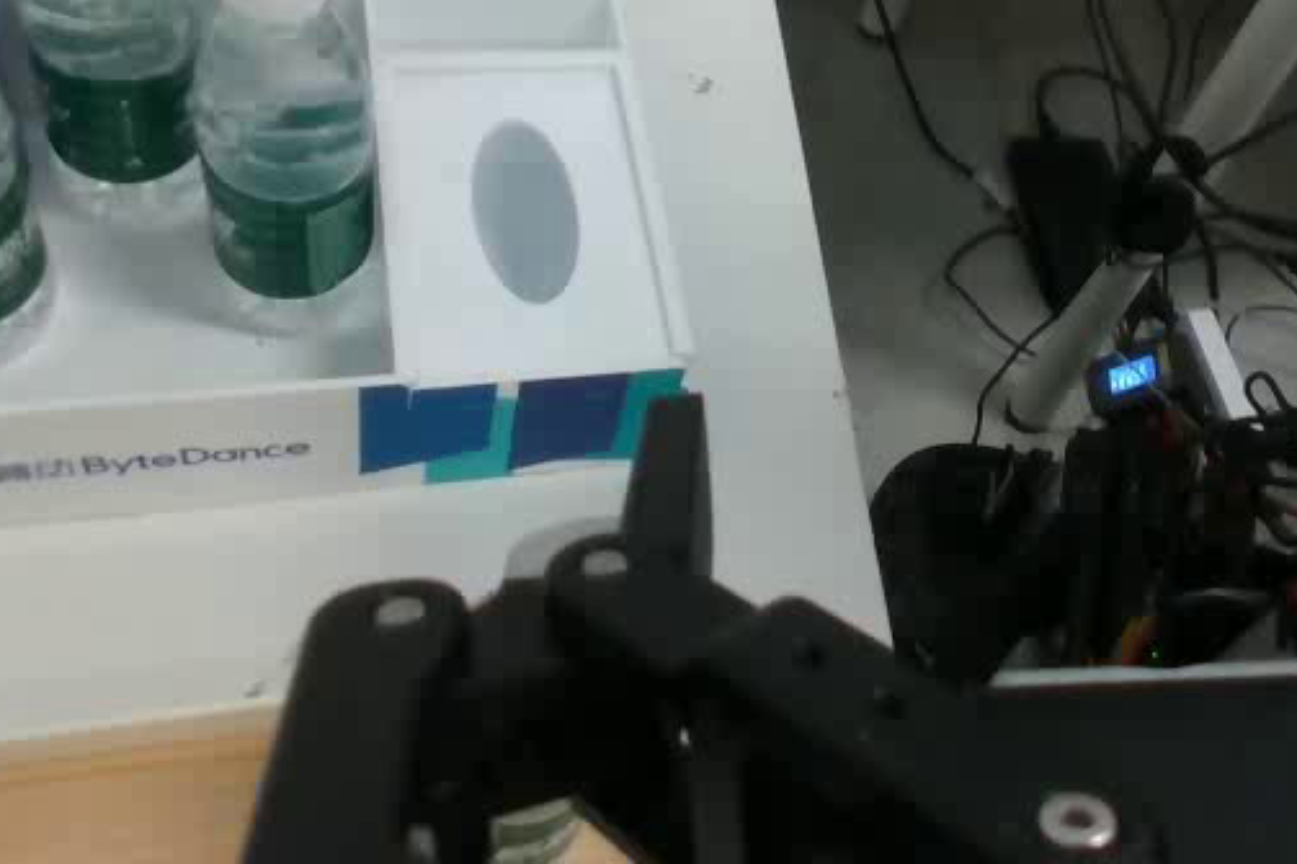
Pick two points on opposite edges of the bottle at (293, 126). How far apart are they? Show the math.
Real span: about 5.8 cm
Edge pixels: (199, 137), (368, 119)
Span in pixels = sqrt((368 - 199)^2 + (137 - 119)^2) = 170 px
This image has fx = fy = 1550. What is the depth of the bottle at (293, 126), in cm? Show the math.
Distance from the camera = focal length * real span / span in pixels = 1550 * 5.8 / 170 = 52.9 cm
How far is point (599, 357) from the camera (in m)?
0.581
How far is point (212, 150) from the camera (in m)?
0.552
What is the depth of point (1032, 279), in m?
1.863
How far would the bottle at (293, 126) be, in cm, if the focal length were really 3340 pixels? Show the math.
Distance from the camera = focal length * real span / span in pixels = 3340 * 5.8 / 170 = 114.0 cm
